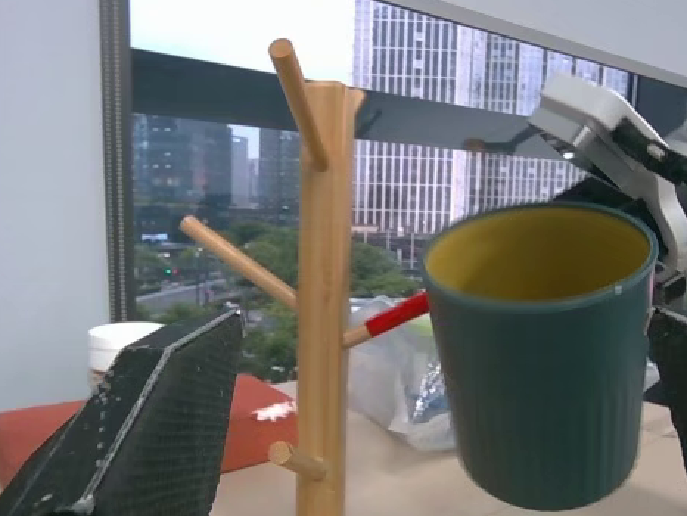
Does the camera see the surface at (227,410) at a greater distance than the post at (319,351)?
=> no
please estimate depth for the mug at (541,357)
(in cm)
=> 18.7 cm
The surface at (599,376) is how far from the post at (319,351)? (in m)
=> 0.117 m
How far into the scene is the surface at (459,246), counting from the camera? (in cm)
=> 23.2 cm
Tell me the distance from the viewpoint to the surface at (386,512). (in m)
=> 0.438 m
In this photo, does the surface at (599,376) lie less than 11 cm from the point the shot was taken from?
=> no
